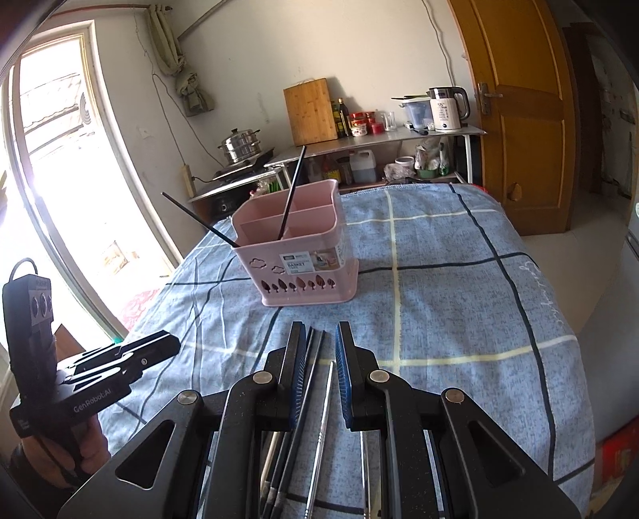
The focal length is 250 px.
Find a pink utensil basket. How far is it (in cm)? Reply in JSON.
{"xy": [311, 265], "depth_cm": 30.9}
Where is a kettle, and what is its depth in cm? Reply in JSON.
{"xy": [444, 107], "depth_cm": 86.8}
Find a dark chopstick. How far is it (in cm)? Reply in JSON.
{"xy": [280, 235], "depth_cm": 31.2}
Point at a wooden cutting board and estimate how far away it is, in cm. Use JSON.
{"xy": [309, 109], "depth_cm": 137.3}
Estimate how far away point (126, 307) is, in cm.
201.5
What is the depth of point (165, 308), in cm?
45.2
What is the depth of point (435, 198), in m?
0.484
